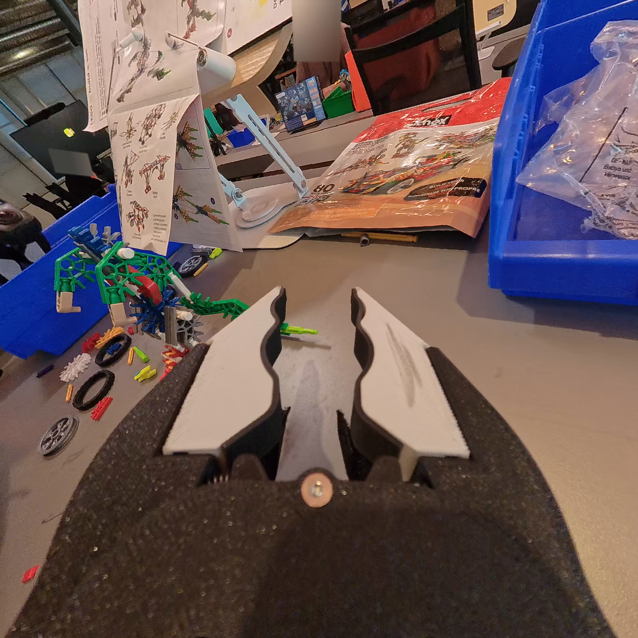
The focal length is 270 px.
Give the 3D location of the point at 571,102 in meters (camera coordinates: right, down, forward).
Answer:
(0.215, -0.184, 0.228)

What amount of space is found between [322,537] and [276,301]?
0.089m

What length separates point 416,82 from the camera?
103.6cm

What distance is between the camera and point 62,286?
0.185 m

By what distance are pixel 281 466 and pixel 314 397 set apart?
4.8cm

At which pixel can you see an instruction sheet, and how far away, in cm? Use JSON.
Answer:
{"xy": [152, 138], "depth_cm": 24.7}

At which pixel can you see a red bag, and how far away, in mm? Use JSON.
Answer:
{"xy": [397, 179], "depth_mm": 321}

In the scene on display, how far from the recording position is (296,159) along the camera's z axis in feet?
1.748

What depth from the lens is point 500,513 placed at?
0.052 m

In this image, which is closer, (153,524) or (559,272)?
(153,524)

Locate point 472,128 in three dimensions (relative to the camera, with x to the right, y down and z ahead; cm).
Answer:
(19.4, -24.1, 33.9)

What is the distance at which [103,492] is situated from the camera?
0.054m

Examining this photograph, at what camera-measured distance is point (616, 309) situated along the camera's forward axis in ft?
0.507

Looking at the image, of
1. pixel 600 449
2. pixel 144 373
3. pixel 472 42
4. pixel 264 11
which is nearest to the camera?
pixel 600 449

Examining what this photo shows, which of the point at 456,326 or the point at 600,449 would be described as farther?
the point at 456,326

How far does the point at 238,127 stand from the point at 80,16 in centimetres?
217.9

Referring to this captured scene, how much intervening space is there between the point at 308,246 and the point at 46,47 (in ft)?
26.309

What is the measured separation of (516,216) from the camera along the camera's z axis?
0.696 ft

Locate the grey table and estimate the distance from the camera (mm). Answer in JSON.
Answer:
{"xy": [397, 276], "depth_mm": 235}

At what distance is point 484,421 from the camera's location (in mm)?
69
